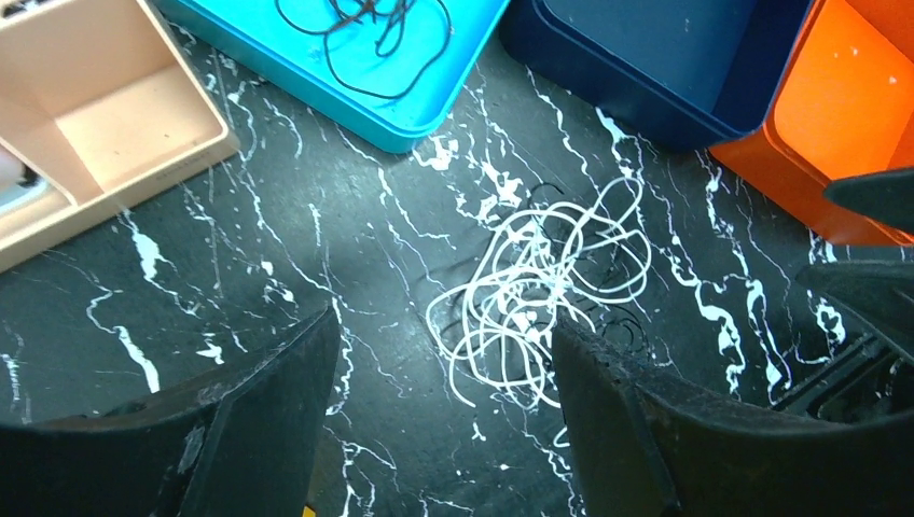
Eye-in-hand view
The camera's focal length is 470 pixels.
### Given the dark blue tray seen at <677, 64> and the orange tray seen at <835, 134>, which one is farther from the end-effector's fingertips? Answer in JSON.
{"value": "orange tray"}

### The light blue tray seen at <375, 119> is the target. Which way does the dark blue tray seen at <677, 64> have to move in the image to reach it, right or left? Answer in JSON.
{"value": "left"}

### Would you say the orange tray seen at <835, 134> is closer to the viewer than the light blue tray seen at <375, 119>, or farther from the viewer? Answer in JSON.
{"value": "farther"}

